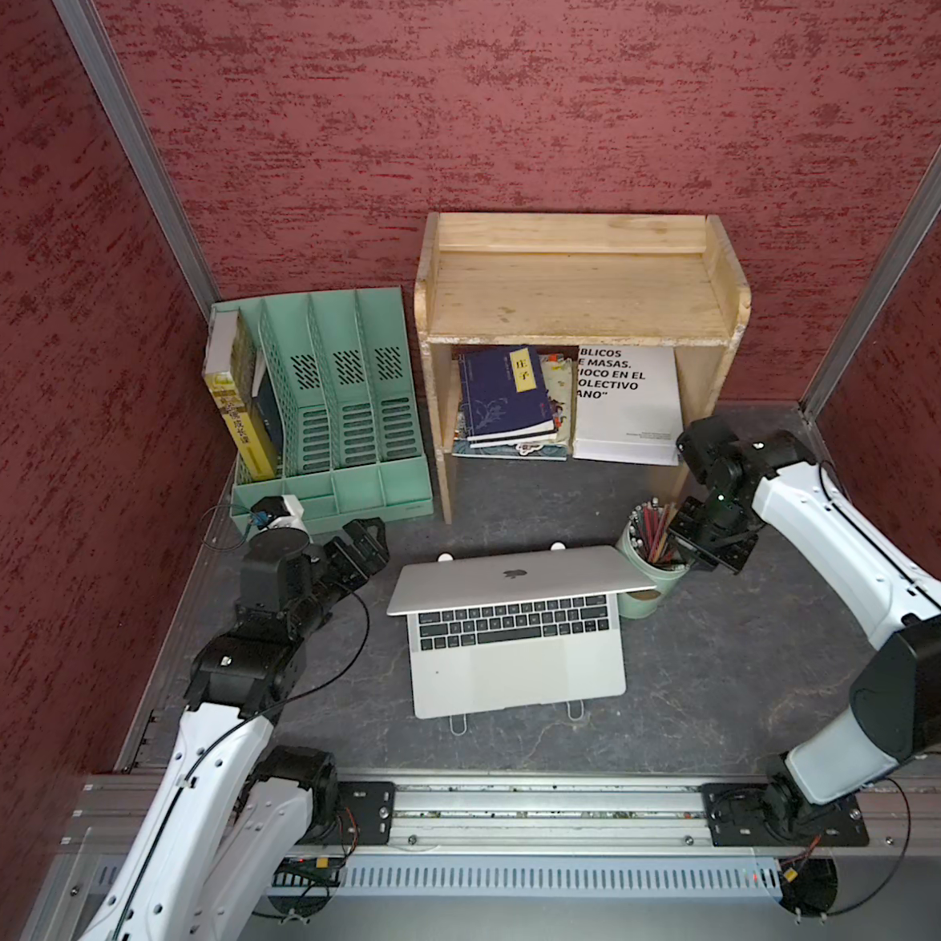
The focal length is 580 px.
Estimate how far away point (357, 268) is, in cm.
102.6
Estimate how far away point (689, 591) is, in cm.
96.3
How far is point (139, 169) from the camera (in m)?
0.866
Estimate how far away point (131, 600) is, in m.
0.870
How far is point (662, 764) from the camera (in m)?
0.800
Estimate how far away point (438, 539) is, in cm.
102.5
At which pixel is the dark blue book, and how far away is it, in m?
(504, 393), 0.908 m
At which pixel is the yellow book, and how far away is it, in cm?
(229, 365), 91.2 cm
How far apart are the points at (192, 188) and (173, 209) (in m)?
0.045
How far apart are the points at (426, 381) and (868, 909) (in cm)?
83.6
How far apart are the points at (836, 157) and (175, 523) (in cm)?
121.5
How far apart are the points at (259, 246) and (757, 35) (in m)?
0.812
